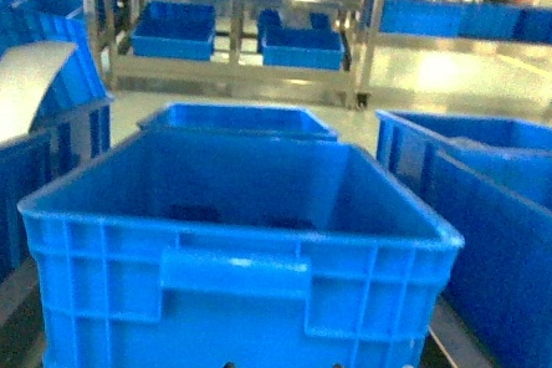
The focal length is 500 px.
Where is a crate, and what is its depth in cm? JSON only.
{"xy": [279, 257], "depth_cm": 33.6}
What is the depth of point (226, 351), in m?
0.38
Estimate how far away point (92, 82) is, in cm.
99.5
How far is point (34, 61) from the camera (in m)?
0.69
